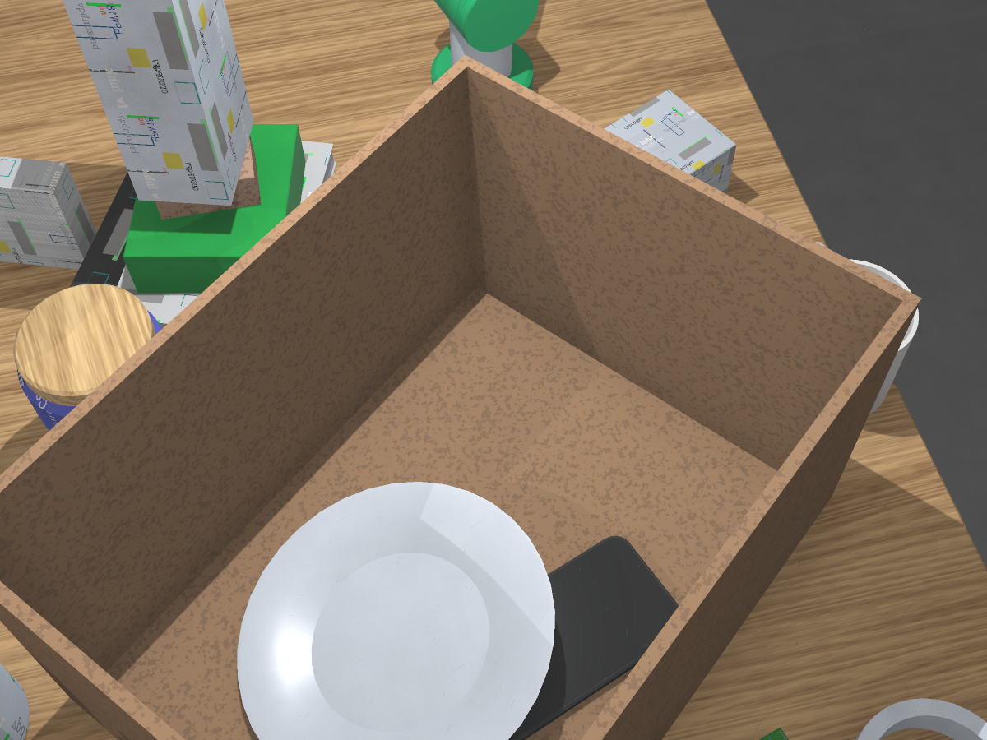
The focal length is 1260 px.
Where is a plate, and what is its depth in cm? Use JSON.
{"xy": [398, 622], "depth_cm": 76.7}
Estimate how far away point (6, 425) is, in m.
0.871
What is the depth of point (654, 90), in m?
1.038
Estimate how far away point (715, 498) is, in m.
0.828
